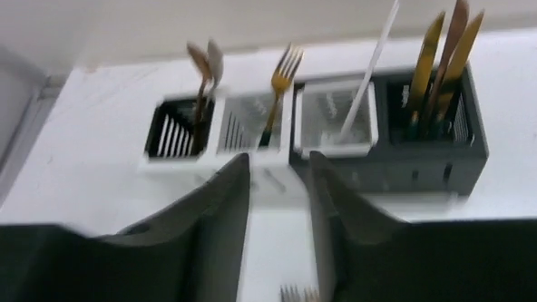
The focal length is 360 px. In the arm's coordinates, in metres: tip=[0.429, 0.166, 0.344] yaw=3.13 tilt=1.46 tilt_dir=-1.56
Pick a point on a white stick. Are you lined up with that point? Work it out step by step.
White stick: at (382, 42)
Spot straight below the gripper: (362, 277)
Gap right in the picture ≈ 0.061 m
Gap up in the picture ≈ 0.192 m
Picture right, in the arm's axes = (cos(yaw), sin(yaw)) = (cos(3.13), sin(3.13)) = (-1.000, 0.012)
Picture up, in the arm's axes = (-sin(yaw), cos(yaw)) = (-0.012, -1.000)
Move = gap right × picture right + gap up × picture up = 0.061 × (-1.000, 0.012) + 0.192 × (-0.012, -1.000) = (-0.063, -0.191) m
New position = tip + move = (0.429, 0.166) + (-0.063, -0.191) = (0.366, -0.025) m
Distance to move = √((-0.063)² + (-0.191)²) = 0.201 m
Lined up (within 0.02 m)? 0.201 ≥ 0.02, so no
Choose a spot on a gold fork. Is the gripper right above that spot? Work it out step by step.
Gold fork: at (287, 67)
Spot straight below the gripper: (362, 277)
Gap right in the picture ≈ -0.044 m
Gap up in the picture ≈ 0.195 m
Picture right, in the arm's axes = (cos(yaw), sin(yaw)) = (cos(3.13), sin(3.13)) = (-1.000, 0.012)
Picture up, in the arm's axes = (-sin(yaw), cos(yaw)) = (-0.012, -1.000)
Move = gap right × picture right + gap up × picture up = -0.044 × (-1.000, 0.012) + 0.195 × (-0.012, -1.000) = (0.042, -0.196) m
New position = tip + move = (0.429, 0.166) + (0.042, -0.196) = (0.471, -0.030) m
Distance to move = √(0.042² + (-0.196)²) = 0.200 m
Lined up (within 0.02 m)? 0.200 ≥ 0.02, so no
